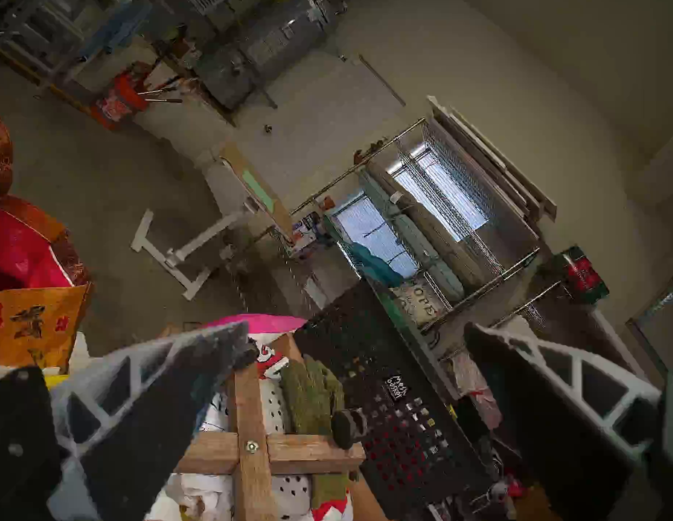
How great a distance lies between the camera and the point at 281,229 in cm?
215.4

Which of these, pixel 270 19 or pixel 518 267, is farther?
pixel 270 19

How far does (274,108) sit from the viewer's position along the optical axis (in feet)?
11.306

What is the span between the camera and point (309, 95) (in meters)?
3.353

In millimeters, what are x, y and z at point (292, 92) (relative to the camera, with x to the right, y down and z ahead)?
(-455, -1690, 3420)

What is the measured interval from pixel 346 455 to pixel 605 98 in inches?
119.88

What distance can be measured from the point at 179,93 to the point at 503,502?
3.654 m

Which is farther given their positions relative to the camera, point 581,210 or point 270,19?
point 270,19

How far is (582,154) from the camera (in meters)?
2.356

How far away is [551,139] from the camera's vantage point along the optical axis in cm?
246.3

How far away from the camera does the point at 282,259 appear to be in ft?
10.042

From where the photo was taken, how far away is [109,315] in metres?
1.581

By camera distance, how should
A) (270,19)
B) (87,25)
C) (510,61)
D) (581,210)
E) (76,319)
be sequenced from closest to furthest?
(76,319) < (87,25) < (581,210) < (510,61) < (270,19)

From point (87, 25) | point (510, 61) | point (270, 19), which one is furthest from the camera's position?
point (270, 19)

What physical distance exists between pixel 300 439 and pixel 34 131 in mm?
2287

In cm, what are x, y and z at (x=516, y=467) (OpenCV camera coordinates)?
(98.9, 117.5, 183.0)

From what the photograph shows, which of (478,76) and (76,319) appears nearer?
(76,319)

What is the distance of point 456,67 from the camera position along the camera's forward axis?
2.863 metres

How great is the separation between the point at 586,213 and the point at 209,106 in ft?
10.847

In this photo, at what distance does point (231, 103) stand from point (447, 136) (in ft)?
7.522

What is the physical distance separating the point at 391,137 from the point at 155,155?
205.1cm

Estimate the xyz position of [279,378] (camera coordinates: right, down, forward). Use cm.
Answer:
(-9.6, 19.9, 59.9)

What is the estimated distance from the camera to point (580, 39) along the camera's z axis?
211.4 centimetres
